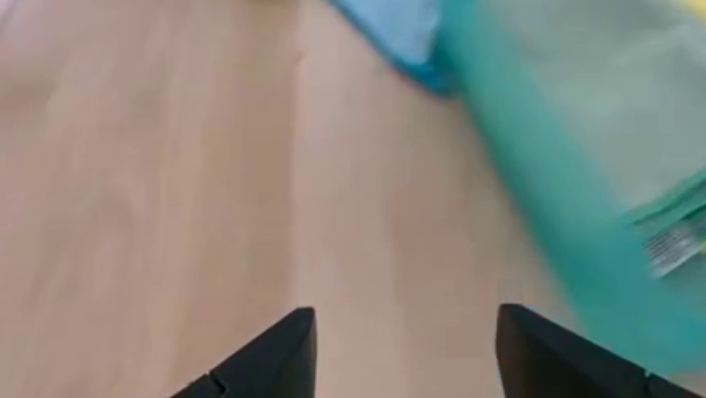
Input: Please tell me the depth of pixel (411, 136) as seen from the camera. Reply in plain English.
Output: That's 30.7 centimetres.
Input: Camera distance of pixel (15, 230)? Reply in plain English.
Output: Roughly 24.9 centimetres from the viewpoint.
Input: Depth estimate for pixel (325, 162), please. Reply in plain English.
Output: Around 29.0 centimetres.
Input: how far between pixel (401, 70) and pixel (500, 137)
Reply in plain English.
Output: Approximately 9.0 centimetres.
